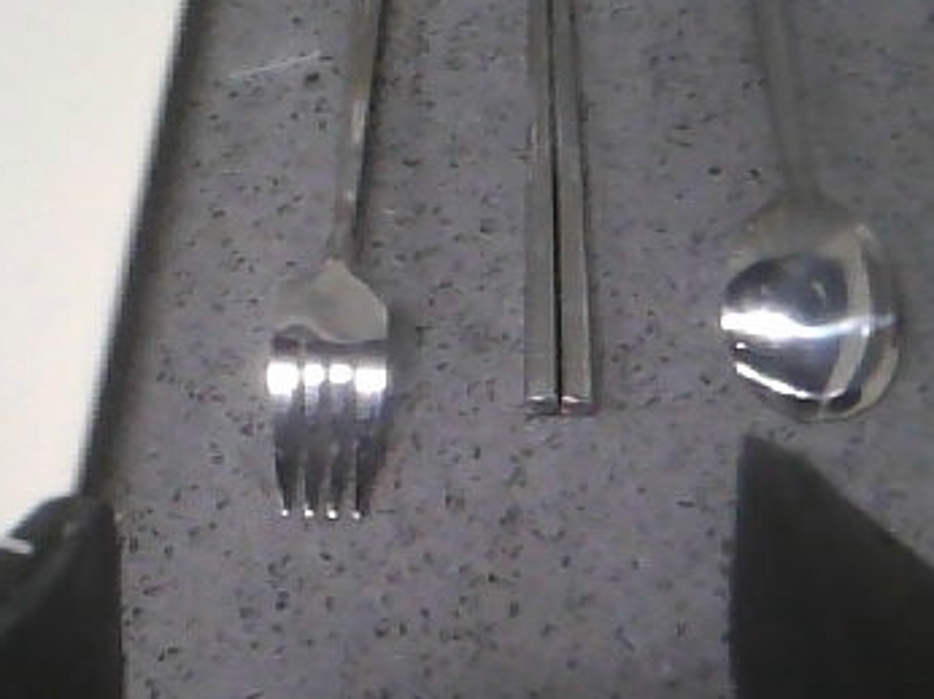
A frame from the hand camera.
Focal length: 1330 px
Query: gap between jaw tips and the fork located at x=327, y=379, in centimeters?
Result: About 16.0 centimeters
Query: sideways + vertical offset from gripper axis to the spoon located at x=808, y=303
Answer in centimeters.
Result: 8.1 centimeters right, then 4.6 centimeters down
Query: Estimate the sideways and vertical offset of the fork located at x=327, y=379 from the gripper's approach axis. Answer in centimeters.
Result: 2.1 centimeters left, then 5.7 centimeters down
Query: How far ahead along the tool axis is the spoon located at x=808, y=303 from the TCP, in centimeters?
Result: About 16.3 centimeters
